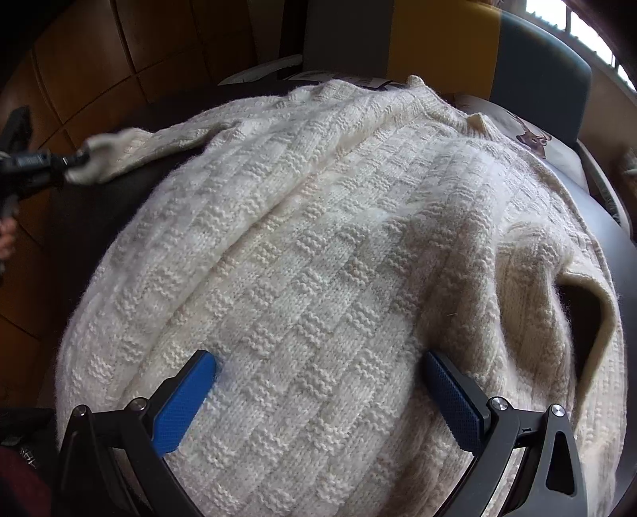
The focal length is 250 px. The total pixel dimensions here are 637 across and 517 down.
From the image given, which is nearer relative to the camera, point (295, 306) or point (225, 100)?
point (295, 306)

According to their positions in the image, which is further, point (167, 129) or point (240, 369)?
point (167, 129)

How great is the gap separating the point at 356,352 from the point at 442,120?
271 millimetres

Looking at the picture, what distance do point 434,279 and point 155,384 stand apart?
0.537 feet

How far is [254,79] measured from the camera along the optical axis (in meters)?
0.67

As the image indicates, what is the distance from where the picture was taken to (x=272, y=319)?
0.12 metres

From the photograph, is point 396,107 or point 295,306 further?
point 396,107

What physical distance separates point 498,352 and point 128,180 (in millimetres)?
419

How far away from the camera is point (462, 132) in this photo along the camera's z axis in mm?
210

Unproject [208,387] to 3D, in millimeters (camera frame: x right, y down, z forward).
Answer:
(-54, 54, 104)

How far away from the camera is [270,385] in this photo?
108mm

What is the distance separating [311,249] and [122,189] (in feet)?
0.96

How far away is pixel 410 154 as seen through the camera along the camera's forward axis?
179 millimetres

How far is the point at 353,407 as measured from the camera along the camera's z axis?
0.10 metres

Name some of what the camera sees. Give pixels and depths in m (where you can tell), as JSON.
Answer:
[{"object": "desk", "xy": [99, 207]}, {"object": "sweater", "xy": [318, 238], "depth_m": 0.143}]

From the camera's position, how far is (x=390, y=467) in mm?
89

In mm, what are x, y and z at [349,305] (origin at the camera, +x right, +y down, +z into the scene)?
(16, 14, 124)

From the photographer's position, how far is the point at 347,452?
3.69 inches
